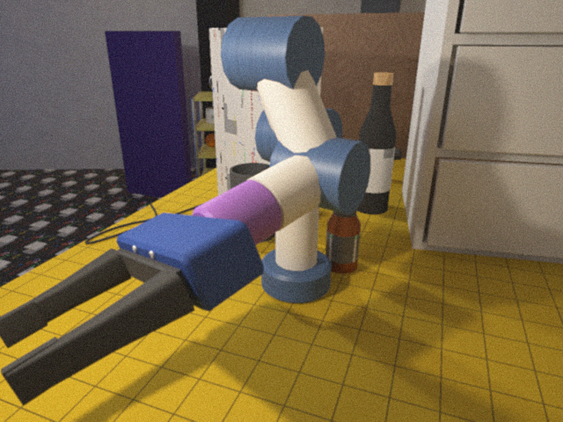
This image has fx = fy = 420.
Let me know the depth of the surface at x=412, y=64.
107.2cm.
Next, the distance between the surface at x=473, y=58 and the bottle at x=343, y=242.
26.5cm.
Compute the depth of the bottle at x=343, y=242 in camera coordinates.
52.2cm.
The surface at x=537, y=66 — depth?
48.0cm.
